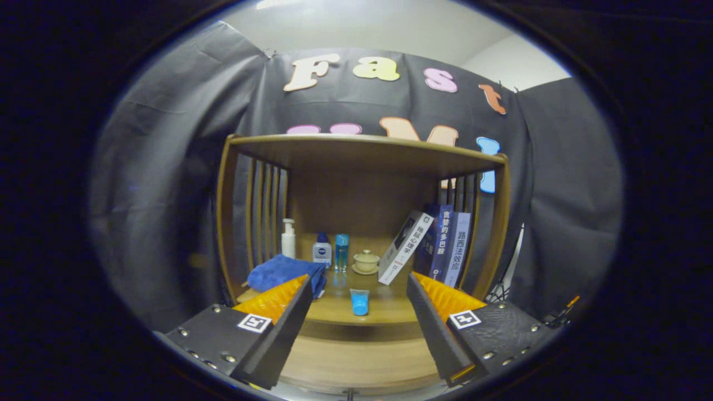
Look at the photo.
Which is closer to the camera if you compare the square black-and-white marker located at (254,322) and the white book located at (404,248)? -> The square black-and-white marker
how far the white book located at (404,248) from the square black-and-white marker located at (254,322)
(in inches) Round it. Say it as you would aloud. -> Seventeen inches
What distance is the small white bottle located at (322,252) from the camera at, in inches? Round it. Say it as you would aloud. -> Twenty-two inches
Q: distance between the small white bottle located at (322,252) and the spot at (326,153), in inches? Round it. Say it as you would aloud. -> Fourteen inches
Say the depth of the spot at (298,201). (in inches) Round it. Say it as you would aloud. -> Twenty-four inches
Compute the depth of the pale blue book located at (458,245) in camera coordinates. (in inches) Round it. Say it as you would aloud. -> Fifteen inches
Range to the spot at (296,161), in inches? Round it. Say it as you would aloud. -> Eighteen inches
Is distance camera to the spot at (258,193) smaller than 22 inches? -> Yes
